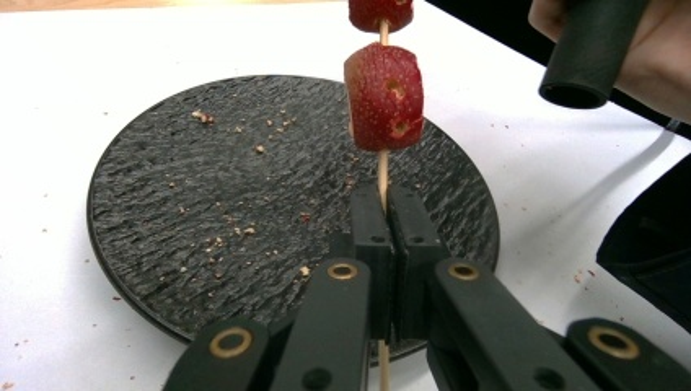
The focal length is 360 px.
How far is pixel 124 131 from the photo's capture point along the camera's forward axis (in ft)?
0.618

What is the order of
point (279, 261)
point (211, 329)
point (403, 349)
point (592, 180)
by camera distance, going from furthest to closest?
1. point (592, 180)
2. point (279, 261)
3. point (403, 349)
4. point (211, 329)

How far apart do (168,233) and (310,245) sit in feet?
0.213

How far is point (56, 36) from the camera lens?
11.26 inches

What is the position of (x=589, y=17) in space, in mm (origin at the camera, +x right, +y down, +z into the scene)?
(88, -65, 127)

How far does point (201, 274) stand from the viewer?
14.7cm

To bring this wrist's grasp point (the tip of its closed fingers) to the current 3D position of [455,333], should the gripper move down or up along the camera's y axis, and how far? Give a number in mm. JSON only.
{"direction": "down", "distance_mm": 17}

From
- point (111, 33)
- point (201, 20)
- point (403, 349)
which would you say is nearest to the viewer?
point (403, 349)

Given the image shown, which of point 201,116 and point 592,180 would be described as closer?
point 201,116

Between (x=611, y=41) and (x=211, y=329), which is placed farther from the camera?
(x=611, y=41)

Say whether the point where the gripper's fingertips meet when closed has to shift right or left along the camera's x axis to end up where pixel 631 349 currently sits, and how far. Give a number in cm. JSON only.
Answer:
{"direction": "right", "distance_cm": 3.5}

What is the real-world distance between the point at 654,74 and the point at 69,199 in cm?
26.5

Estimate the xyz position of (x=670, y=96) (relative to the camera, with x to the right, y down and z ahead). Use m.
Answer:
(0.122, -0.037, 0.132)

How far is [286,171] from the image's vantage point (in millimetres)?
210

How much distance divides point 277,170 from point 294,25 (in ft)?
0.830

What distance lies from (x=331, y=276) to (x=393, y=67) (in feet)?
0.181

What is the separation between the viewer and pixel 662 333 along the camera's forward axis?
0.188m

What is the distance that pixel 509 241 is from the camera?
21.6 centimetres

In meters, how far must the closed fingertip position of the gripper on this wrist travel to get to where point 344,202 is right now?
0.089

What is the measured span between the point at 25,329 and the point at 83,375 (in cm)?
3.2

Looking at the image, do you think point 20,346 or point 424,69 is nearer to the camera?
point 20,346

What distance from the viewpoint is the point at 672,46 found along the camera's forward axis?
0.126m

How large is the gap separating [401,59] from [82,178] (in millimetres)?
187

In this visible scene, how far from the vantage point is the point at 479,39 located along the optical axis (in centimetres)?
47.1

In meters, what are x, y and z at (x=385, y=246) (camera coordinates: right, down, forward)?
(0.009, 0.011, 0.078)

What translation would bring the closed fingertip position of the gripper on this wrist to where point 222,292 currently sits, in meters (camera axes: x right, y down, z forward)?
(-0.060, 0.032, 0.030)

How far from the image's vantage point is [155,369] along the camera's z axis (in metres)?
0.134
